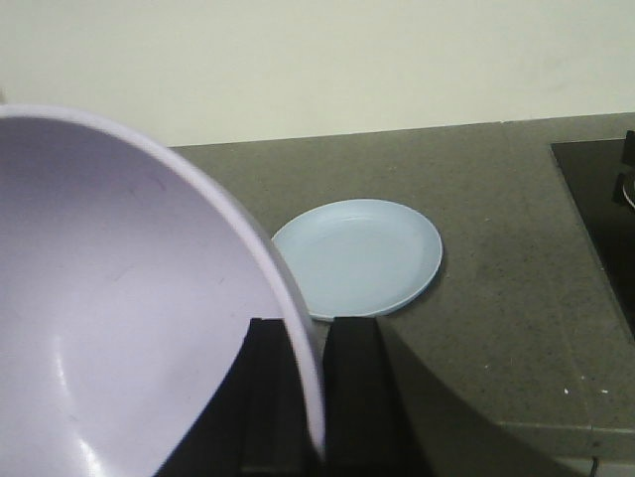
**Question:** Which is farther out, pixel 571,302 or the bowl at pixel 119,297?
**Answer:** pixel 571,302

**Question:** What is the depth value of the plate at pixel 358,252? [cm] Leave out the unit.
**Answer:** 61.9

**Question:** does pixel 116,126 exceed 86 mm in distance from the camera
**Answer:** Yes

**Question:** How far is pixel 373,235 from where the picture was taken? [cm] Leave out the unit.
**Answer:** 63.4

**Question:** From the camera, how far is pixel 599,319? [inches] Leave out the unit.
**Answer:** 19.6

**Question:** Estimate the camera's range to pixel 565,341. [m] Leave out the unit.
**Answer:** 0.483

